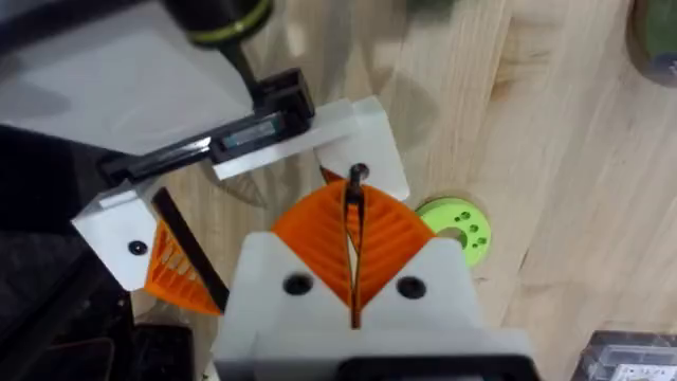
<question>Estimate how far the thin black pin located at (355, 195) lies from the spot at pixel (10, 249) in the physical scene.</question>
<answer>72.6 inches.</answer>
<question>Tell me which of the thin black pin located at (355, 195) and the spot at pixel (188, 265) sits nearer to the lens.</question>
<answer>The thin black pin located at (355, 195).</answer>
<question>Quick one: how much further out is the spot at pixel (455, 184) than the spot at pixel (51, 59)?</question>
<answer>12.3 inches.</answer>
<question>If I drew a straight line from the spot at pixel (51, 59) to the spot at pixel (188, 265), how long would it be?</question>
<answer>6.6 inches.</answer>
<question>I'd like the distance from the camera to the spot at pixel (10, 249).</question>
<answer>58.2 inches.</answer>
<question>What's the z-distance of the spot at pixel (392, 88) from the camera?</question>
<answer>14.2 inches.</answer>
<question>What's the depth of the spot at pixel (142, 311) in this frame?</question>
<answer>18.6 inches.</answer>
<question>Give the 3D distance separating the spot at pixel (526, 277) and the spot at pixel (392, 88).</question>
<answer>11.0 inches.</answer>
